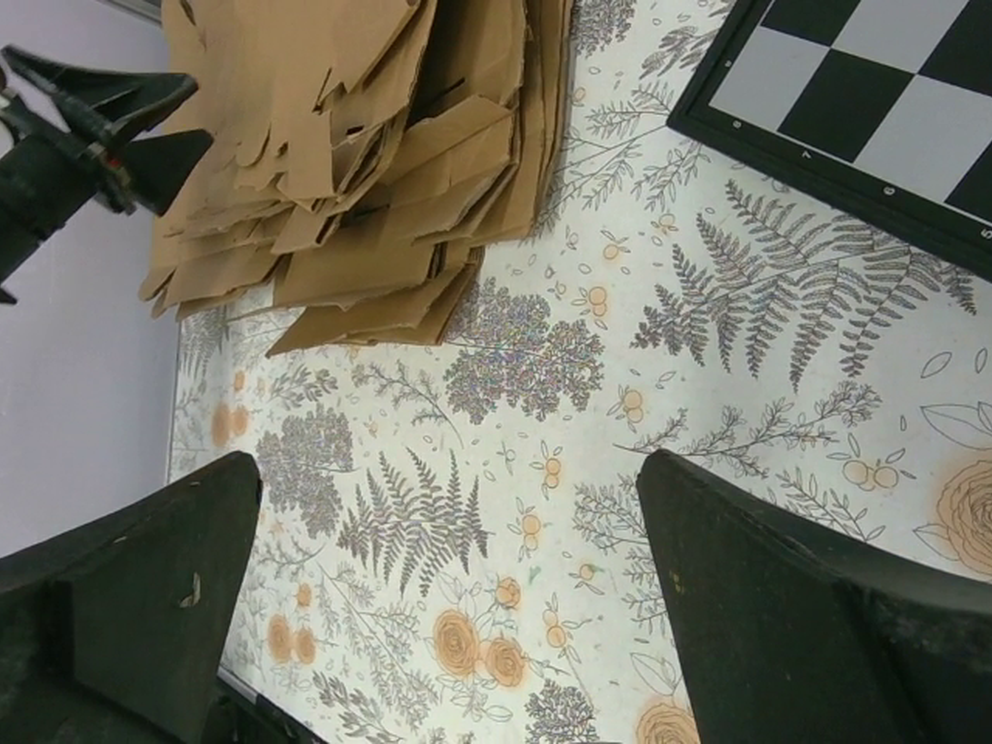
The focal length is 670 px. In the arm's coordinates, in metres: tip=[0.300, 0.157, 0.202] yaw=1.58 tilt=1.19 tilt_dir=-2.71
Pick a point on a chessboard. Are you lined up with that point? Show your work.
Chessboard: pixel (913, 107)
Spot straight below the gripper: (789, 463)
Error right in the picture ≈ 0.061 m
Error up in the picture ≈ 0.127 m
Picture right, in the arm's axes = (cos(yaw), sin(yaw)) = (cos(1.58), sin(1.58)) = (-0.009, 1.000)
Picture up, in the arm's axes = (-sin(yaw), cos(yaw)) = (-1.000, -0.009)
Move = error right × picture right + error up × picture up = 0.061 × (-0.009, 1.000) + 0.127 × (-1.000, -0.009) = (-0.128, 0.060) m
Target = tip + move = (0.300, 0.157) + (-0.128, 0.060) = (0.172, 0.217) m
Distance to move = √((-0.128)² + 0.060²) = 0.141 m
Lined up (within 0.02 m)? 0.141 ≥ 0.02, so no
